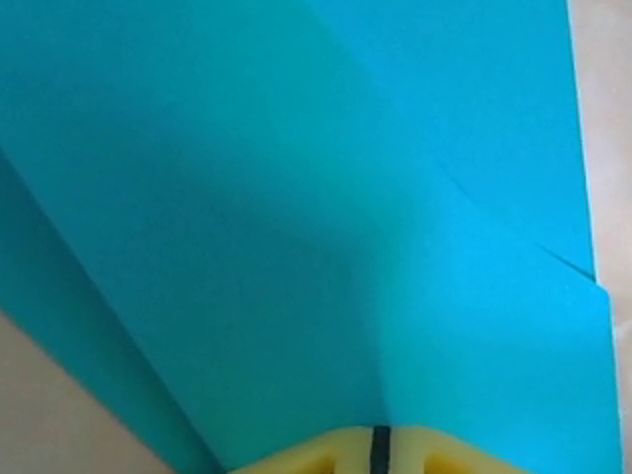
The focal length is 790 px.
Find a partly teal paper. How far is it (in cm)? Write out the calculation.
Pixel: (301, 273)
Edges: (114, 308), (358, 62)
Apparent size = sqrt((358 - 114)^2 + (308 - 62)^2) = 346 px
True size: about 3.6 cm
Depth = focal length * true size / apparent size = 790 * 3.6 / 346 = 8.2 cm
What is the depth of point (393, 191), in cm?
9.1
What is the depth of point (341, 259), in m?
0.088
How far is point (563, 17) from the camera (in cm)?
10.2
